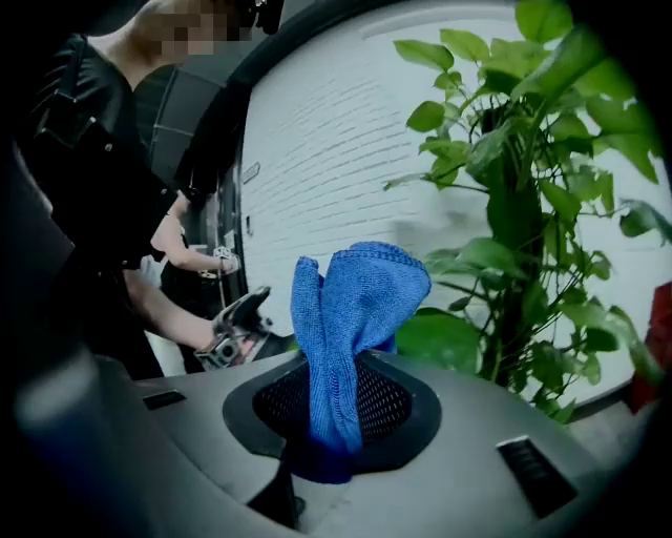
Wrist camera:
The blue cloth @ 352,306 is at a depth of 93 mm.
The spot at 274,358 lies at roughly 82 mm from the camera.
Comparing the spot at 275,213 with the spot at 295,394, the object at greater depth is the spot at 275,213.
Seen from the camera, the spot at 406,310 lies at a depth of 95 mm.
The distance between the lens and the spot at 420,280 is 98 mm.
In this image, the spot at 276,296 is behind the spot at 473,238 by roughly 696 mm.
